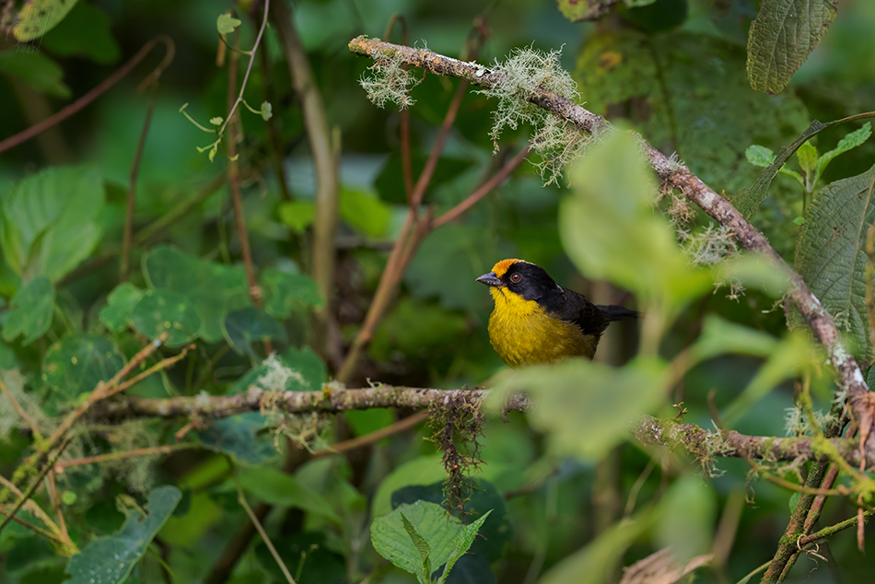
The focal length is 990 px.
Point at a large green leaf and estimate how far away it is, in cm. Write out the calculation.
Position in the image: (688, 99)
Opposite edges: (583, 48), (787, 142)
Size in the image = sqrt((787 - 583)^2 + (142 - 48)^2) = 225 px
Actual size: about 22.2 cm
Depth = focal length * actual size / size in the image = 990 * 22.2 / 225 = 97.7 cm
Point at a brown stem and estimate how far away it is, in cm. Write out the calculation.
Position in the image: (134, 188)
Opposite edges: (119, 280), (156, 79)
Size in the image = sqrt((156 - 119)^2 + (280 - 79)^2) = 204 px
Actual size: about 21.9 cm
Depth = focal length * actual size / size in the image = 990 * 21.9 / 204 = 106.3 cm
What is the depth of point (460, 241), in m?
1.217
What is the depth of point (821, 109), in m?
0.991
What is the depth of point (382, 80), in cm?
74.0
